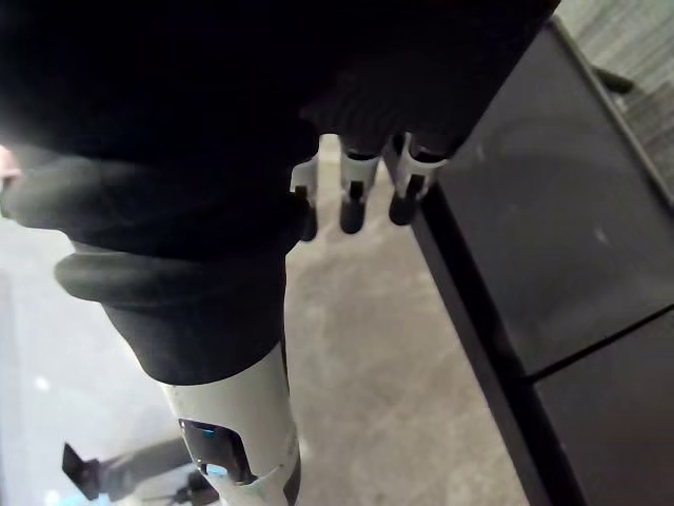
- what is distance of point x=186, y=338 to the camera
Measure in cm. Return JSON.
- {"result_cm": 6.4}
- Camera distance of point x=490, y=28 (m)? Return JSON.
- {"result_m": 0.057}
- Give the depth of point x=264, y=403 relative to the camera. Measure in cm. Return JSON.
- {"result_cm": 8.1}
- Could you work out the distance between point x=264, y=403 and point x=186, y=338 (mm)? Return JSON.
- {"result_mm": 29}
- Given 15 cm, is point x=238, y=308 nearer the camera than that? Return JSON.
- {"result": true}
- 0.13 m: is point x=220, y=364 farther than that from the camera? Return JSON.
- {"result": false}
